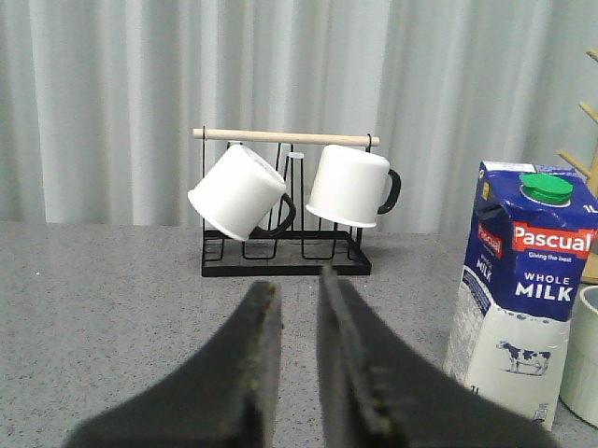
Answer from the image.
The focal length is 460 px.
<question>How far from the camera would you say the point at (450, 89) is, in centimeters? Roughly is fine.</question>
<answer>74</answer>
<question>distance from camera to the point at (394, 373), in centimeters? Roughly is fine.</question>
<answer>7</answer>
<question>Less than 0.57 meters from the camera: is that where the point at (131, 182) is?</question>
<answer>no</answer>
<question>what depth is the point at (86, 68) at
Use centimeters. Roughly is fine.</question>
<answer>69</answer>
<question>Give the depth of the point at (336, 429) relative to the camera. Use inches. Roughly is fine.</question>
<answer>3</answer>
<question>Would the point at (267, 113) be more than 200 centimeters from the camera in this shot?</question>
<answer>no</answer>
